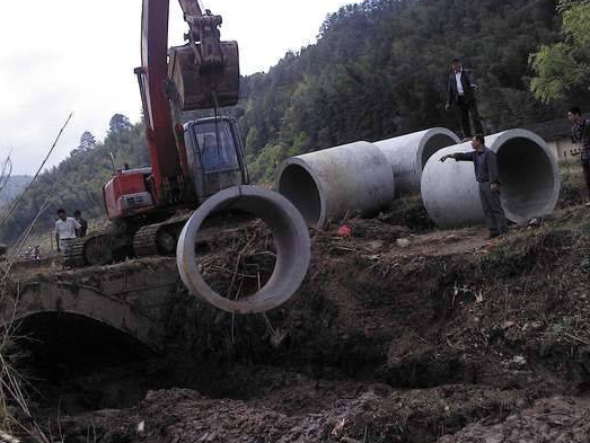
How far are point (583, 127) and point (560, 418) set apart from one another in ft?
19.3

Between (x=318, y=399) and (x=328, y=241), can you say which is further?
(x=328, y=241)

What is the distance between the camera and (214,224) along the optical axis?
12.5 metres

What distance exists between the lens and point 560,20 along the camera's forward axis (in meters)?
40.0

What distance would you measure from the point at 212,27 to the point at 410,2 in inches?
2568

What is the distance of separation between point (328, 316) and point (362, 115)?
1440 inches

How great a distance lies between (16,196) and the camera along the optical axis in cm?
919

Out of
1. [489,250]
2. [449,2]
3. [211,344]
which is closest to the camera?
[489,250]

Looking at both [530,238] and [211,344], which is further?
[211,344]

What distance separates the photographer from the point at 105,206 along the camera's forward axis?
47.8 feet

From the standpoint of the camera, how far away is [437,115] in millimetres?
41533

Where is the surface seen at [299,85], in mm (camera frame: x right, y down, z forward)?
(398, -12018, 70600)

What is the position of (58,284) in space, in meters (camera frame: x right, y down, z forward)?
(-3.24, 0.86, 11.05)

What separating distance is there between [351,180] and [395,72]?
33552 millimetres

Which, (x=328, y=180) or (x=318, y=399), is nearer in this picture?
(x=318, y=399)

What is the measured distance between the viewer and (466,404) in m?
6.24

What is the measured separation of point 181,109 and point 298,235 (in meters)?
2.82

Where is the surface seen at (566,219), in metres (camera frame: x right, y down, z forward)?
(3.13, -0.03, 9.29)

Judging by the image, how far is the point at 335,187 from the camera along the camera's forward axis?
43.7ft

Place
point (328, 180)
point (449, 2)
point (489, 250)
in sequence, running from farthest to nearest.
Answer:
point (449, 2)
point (328, 180)
point (489, 250)

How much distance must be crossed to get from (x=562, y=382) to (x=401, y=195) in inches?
303

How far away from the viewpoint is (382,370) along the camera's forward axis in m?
8.80

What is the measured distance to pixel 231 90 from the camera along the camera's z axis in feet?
31.7
